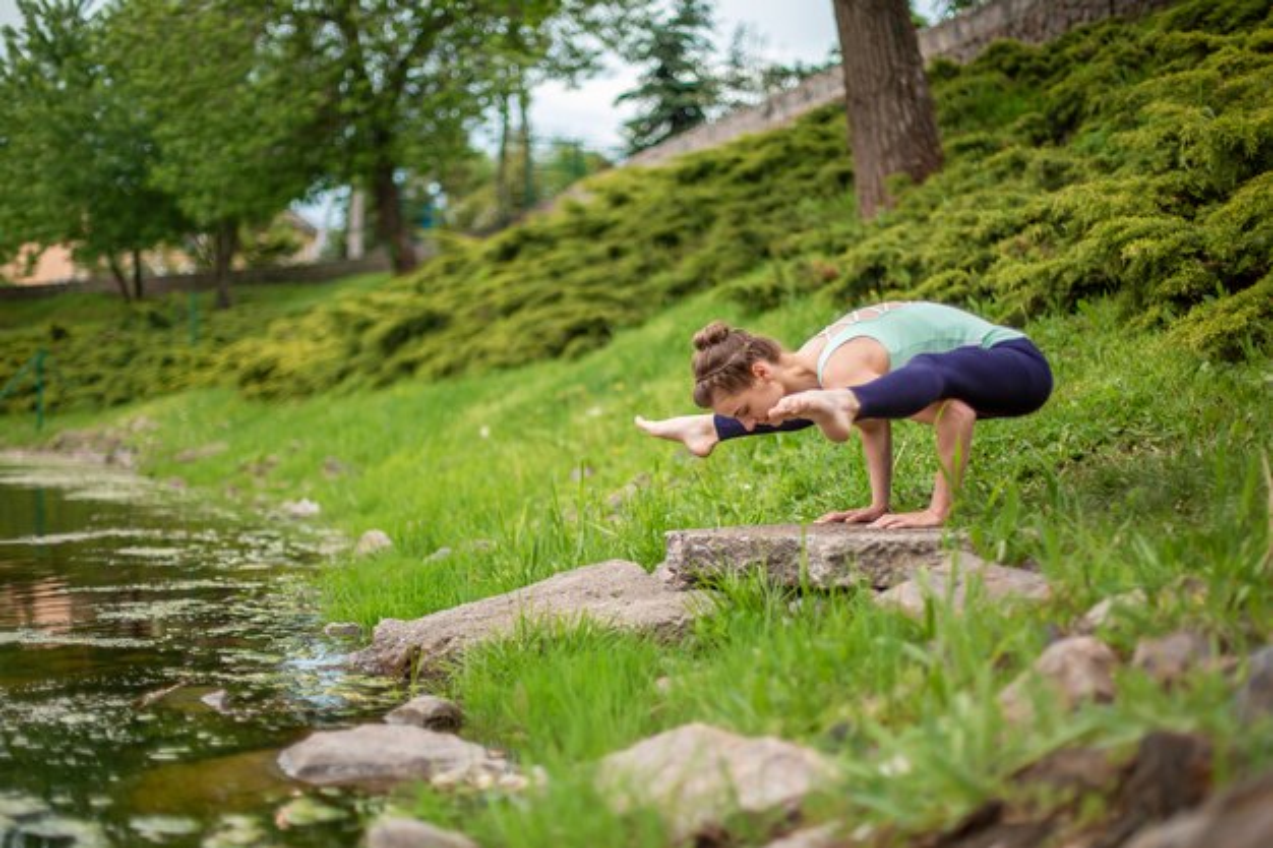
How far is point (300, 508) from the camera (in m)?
11.21
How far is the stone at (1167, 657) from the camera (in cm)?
305.1
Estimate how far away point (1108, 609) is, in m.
3.40
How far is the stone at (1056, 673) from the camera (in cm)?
306.1
